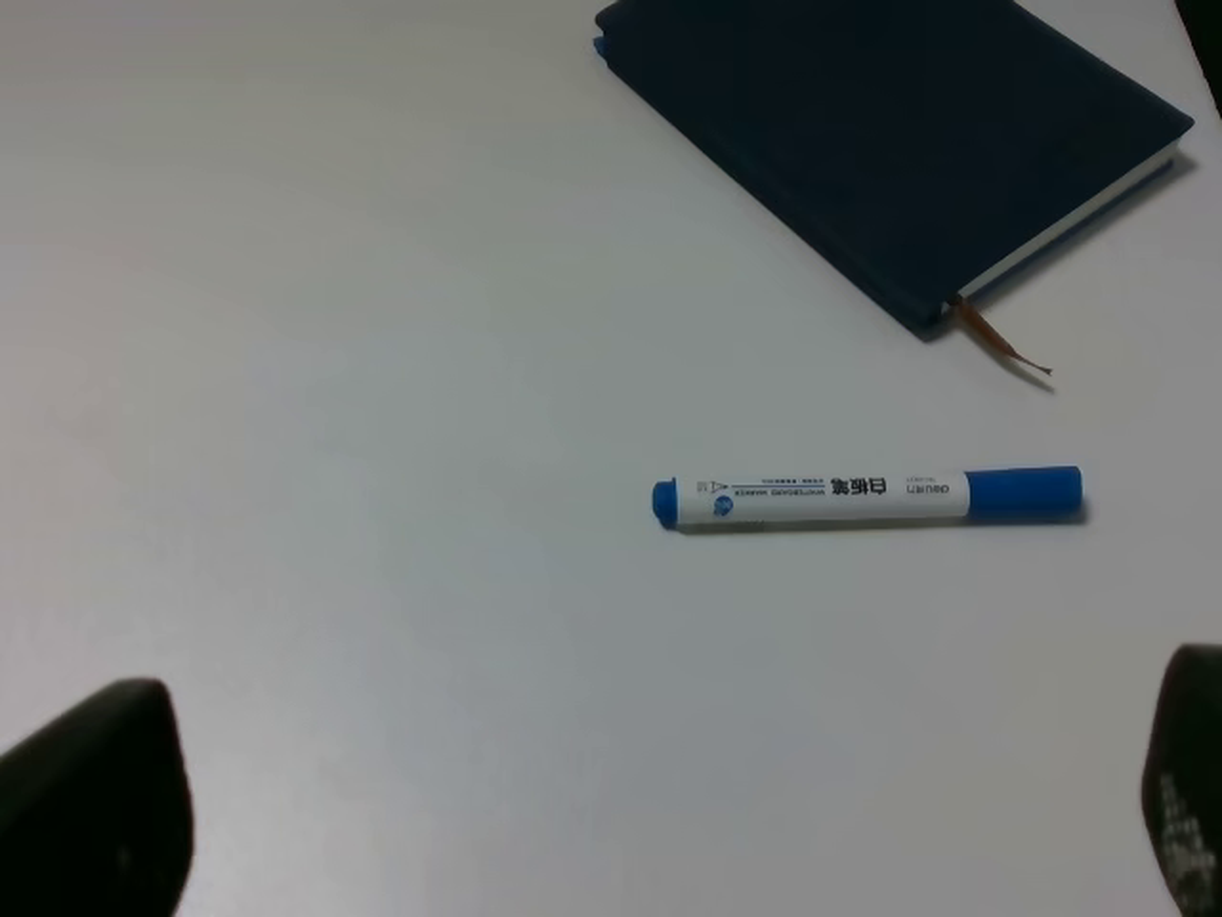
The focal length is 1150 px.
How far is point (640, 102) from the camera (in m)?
0.508
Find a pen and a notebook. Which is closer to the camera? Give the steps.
Pen: at (1012, 495), depth: about 38.6 cm
Notebook: at (930, 142), depth: about 47.2 cm
Comparison: 38.6 < 47.2
Closer: pen
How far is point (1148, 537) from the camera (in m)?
0.391
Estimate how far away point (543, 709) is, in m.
0.356
